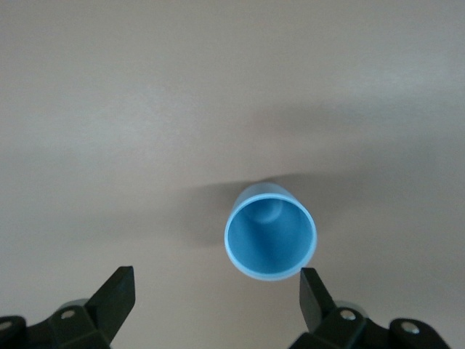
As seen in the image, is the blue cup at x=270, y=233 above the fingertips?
Yes.

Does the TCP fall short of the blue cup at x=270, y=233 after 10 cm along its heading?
yes

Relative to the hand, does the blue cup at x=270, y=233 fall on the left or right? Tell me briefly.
Right, I think.

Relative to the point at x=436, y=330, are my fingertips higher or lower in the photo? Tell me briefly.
In the photo, the fingertips appear higher than the point at x=436, y=330.

